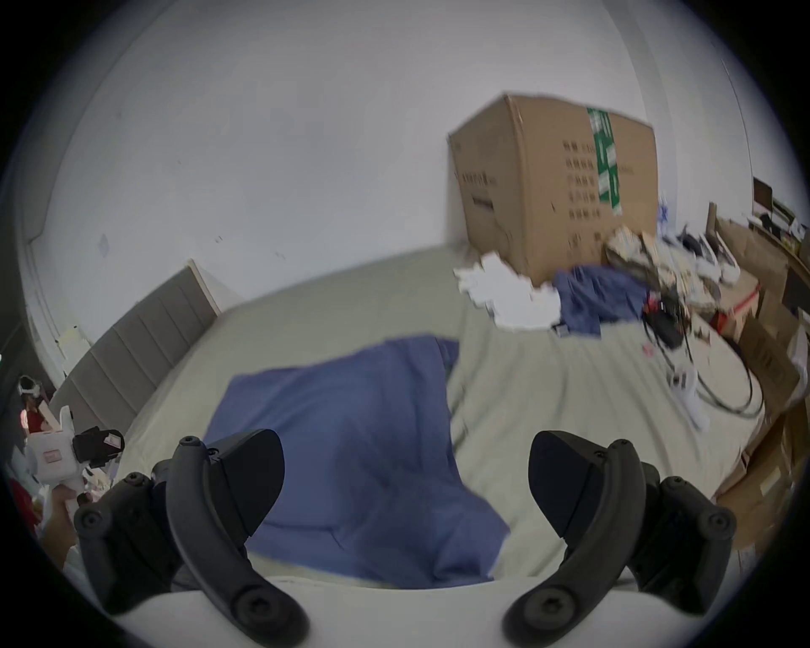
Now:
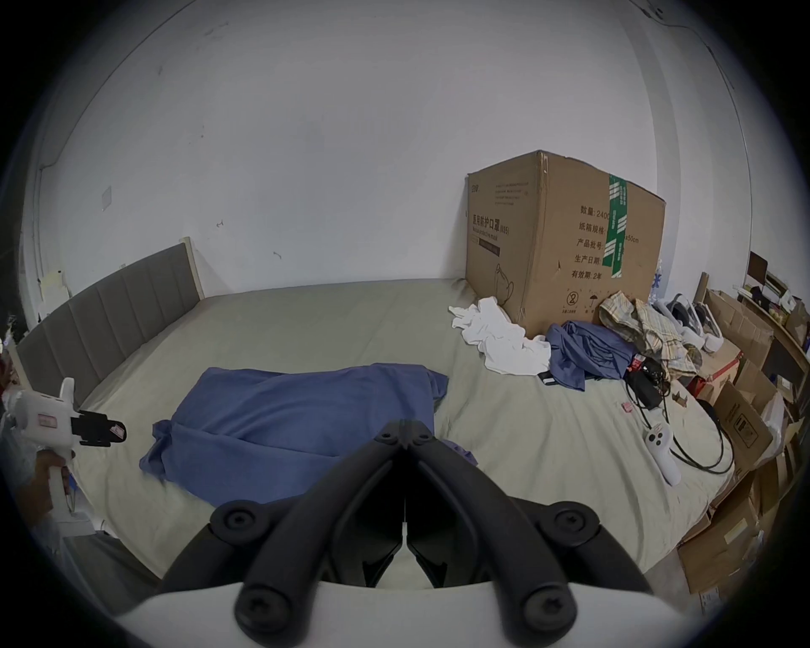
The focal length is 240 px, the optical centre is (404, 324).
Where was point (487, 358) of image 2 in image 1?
[496, 316]
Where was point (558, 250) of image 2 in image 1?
[550, 193]
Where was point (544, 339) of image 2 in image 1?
[551, 286]
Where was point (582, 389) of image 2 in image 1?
[598, 335]
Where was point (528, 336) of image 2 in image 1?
[535, 285]
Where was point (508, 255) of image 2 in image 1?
[501, 206]
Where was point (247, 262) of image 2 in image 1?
[252, 270]
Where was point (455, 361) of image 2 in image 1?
[465, 324]
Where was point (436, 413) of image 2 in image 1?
[449, 380]
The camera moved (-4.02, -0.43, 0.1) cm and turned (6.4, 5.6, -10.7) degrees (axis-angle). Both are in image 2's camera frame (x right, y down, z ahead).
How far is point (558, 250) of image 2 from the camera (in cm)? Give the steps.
Match in image 1: (550, 193)
Lens distortion: too large to triangulate
Estimated depth ≈ 47.4 cm
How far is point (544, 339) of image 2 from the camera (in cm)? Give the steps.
Match in image 1: (551, 286)
Lens distortion: too large to triangulate
Estimated depth ≈ 51.7 cm
